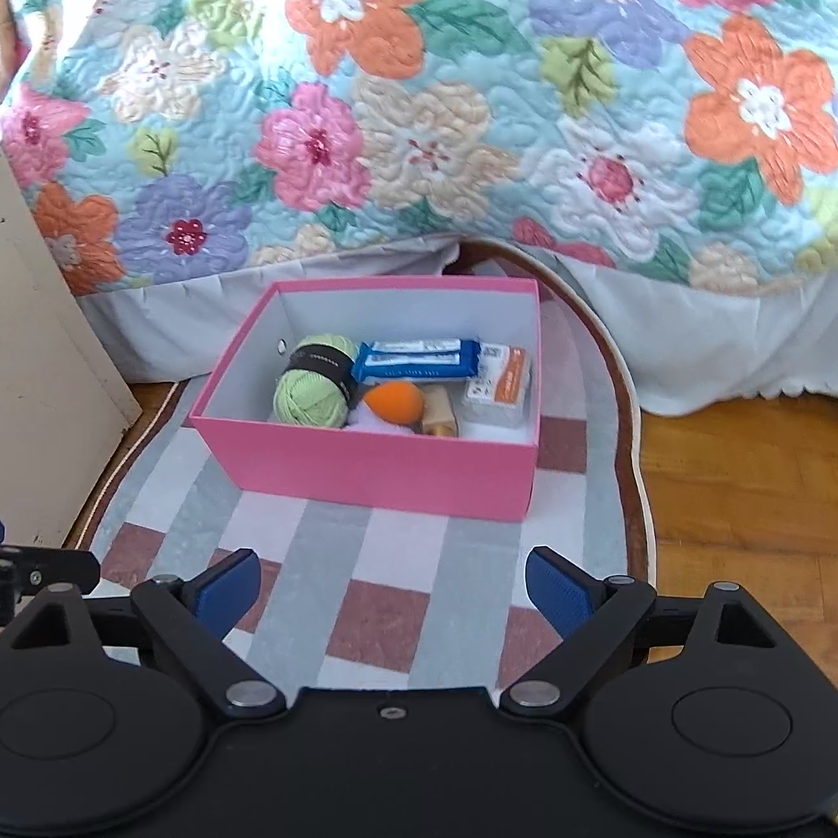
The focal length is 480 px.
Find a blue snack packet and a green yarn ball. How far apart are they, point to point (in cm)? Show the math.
Blue snack packet: pixel (417, 360), depth ≈ 45.4 cm
Green yarn ball: pixel (315, 387), depth ≈ 43.7 cm
Gap in the image plane ≈ 9.9 cm
Depth gap = 45.4 - 43.7 = 1.7 cm
Total distance = √(gap in the image plane² + depth gap²) = √(9.9² + 1.7²) = 10.0 cm
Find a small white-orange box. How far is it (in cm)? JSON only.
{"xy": [499, 390], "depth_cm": 44.7}
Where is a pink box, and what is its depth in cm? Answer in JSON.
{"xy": [372, 468], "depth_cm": 37.4}
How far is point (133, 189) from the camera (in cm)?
41.6
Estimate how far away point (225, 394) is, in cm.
43.1
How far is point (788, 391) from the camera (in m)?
0.43
